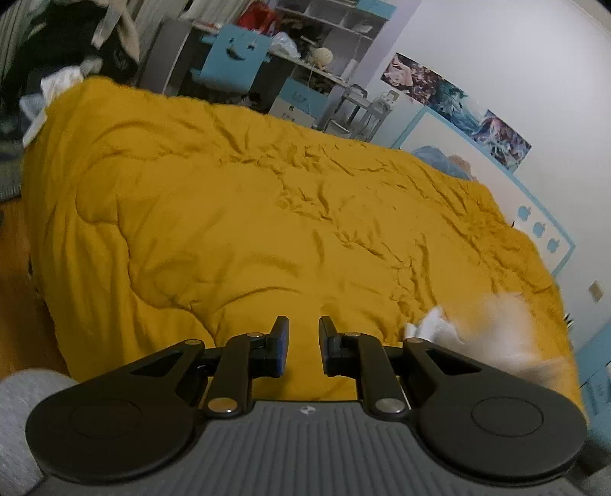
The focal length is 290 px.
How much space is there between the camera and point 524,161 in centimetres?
142.6

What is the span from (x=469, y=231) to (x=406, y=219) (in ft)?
2.14

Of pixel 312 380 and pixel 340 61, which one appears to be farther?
pixel 340 61

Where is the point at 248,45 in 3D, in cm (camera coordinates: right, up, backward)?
(-34.6, 122.7, -133.5)

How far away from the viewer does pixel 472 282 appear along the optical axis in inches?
25.94

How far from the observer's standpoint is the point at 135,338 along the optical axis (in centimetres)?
17.4

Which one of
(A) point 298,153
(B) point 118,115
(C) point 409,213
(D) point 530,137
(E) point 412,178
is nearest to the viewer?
(B) point 118,115

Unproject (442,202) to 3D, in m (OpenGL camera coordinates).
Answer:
(0.634, 0.240, -1.216)

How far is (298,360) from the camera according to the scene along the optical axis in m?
0.19

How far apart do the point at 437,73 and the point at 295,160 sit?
1879 mm

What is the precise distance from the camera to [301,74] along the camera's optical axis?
1.80 m

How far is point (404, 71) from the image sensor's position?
1796mm

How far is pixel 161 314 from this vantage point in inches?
7.20

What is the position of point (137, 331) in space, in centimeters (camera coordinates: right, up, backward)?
(-12.4, -5.7, -17.5)

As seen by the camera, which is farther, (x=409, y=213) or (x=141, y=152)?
(x=409, y=213)

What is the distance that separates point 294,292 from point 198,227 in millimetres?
97

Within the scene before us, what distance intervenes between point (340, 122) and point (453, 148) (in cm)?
81.3

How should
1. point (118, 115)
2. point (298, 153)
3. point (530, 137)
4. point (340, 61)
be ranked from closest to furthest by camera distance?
1. point (118, 115)
2. point (298, 153)
3. point (530, 137)
4. point (340, 61)

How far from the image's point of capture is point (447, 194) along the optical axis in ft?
4.10

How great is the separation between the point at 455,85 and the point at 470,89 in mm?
118

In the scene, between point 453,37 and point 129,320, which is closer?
point 129,320

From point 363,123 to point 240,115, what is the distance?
1.52 m

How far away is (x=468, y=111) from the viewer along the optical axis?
62.82 inches
